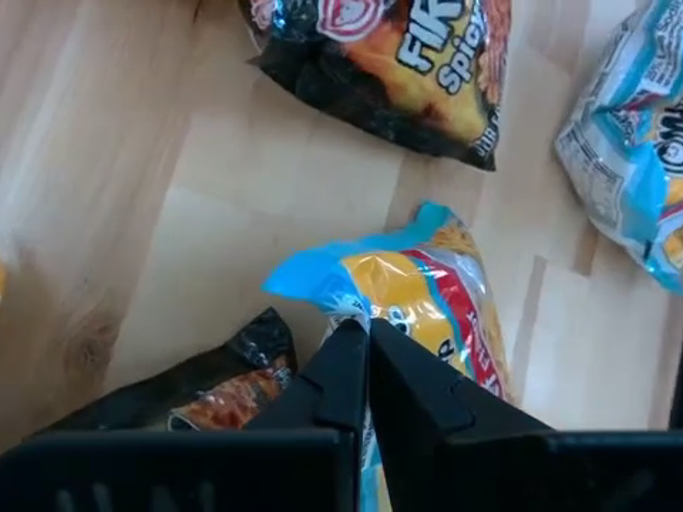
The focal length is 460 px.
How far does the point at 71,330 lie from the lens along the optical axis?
14.1 cm

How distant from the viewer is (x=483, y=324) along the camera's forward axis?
6.06 inches

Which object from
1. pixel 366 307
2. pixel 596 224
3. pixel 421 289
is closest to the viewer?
pixel 366 307

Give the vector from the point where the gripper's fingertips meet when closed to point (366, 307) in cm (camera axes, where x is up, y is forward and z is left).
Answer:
(0.8, 0.3, -0.1)

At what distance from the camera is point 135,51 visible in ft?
0.497

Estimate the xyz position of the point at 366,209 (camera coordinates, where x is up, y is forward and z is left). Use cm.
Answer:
(1.9, 19.3, -1.0)

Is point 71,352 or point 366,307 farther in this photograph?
point 71,352

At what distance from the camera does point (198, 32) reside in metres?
0.161

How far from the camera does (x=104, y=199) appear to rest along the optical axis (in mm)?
146

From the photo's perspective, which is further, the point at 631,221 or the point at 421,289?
the point at 631,221

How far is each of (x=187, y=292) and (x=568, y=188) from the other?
20.6 cm

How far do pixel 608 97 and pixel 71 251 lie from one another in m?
0.245

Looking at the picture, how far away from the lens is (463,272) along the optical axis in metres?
0.151

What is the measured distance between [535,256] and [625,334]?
8.8cm

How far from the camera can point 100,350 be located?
145mm

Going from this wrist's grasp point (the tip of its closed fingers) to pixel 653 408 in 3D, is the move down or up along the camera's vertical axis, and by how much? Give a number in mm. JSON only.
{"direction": "down", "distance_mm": 74}

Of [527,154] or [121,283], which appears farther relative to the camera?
[527,154]

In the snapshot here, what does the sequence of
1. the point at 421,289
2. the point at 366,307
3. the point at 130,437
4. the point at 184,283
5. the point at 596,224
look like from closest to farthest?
the point at 130,437 → the point at 366,307 → the point at 421,289 → the point at 184,283 → the point at 596,224

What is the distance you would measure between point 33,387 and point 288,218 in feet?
0.331

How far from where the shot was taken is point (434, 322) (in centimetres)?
13.5

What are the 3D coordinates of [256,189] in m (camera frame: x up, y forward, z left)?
(0.025, 0.171, 0.032)

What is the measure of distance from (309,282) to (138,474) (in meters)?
0.080

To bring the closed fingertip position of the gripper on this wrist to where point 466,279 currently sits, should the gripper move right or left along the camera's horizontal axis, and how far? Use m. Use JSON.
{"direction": "right", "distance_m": 0.035}

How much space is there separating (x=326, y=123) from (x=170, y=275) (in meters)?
0.085

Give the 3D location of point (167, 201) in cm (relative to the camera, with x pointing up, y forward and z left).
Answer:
(1.9, 15.6, 6.0)

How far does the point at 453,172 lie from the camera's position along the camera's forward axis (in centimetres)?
21.5

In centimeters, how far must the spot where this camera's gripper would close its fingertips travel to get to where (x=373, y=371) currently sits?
2.0
